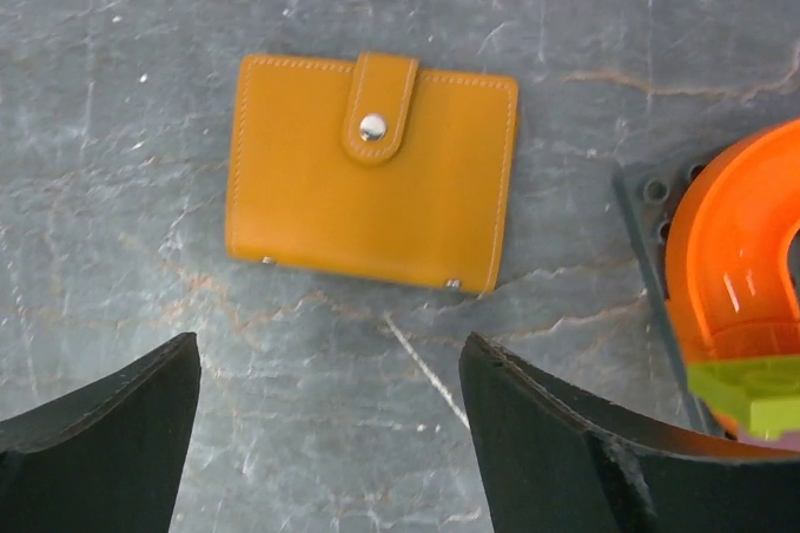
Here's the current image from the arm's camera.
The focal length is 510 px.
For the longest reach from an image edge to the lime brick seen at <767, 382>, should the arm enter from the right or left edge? left
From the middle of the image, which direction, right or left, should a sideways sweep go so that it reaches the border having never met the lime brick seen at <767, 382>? left
